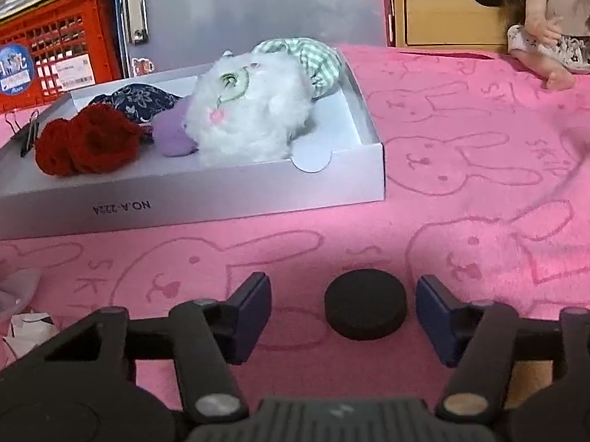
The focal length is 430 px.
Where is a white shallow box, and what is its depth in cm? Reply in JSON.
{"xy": [7, 200], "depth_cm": 20.3}
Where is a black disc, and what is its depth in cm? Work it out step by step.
Position in the image: (365, 302)
Opposite edges: (324, 304), (406, 304)
Size in pixels = 406 - 324 = 82 px
Real size ≈ 3.3 cm
Distance from the camera = focal length * real size / size in pixels = 430 * 3.3 / 82 = 17.3 cm
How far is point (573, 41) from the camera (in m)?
0.42
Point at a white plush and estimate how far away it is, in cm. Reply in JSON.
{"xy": [255, 125], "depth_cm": 25.2}
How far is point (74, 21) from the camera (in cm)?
45.1
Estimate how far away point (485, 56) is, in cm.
47.5
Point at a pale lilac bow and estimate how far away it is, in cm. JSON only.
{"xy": [20, 282], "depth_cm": 17.6}
